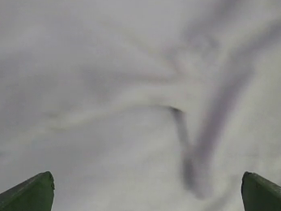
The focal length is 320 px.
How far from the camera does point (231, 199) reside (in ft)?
0.999

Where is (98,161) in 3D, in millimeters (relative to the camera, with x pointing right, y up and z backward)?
(-32, -41, -232)

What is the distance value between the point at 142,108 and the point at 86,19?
7.5 cm

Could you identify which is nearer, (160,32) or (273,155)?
(160,32)

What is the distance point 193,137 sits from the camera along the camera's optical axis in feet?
0.885

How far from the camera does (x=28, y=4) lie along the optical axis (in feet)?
0.651

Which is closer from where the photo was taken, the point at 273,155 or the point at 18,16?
the point at 18,16

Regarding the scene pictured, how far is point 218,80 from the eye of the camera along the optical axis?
0.276m

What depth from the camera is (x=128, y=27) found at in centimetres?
23.0

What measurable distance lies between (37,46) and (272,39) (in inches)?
8.38

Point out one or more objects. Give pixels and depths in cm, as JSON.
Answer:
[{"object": "shirt", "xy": [132, 89], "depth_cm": 23.8}]

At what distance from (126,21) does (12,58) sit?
8.1 cm

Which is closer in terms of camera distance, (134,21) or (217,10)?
(134,21)

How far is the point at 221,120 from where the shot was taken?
0.927 ft

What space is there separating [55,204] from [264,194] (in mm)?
154

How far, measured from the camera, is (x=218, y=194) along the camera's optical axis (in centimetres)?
29.4

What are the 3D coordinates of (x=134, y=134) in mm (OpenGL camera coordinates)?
(-5, -22, -243)

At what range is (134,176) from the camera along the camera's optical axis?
0.812ft
